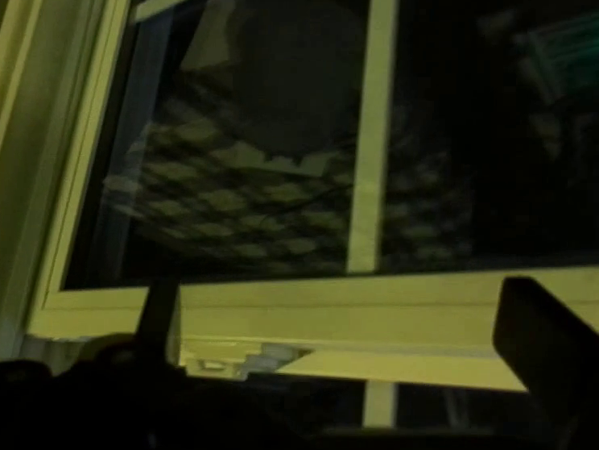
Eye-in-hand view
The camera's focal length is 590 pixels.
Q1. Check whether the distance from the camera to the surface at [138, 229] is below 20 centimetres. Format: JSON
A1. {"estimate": false}

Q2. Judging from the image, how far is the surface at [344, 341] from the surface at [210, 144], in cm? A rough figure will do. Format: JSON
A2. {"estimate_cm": 20}

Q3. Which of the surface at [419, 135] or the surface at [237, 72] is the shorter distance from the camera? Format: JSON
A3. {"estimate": "surface at [419, 135]"}

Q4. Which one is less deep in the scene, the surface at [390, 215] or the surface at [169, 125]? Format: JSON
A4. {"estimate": "surface at [390, 215]"}

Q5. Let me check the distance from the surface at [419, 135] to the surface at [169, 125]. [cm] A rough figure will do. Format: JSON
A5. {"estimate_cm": 22}

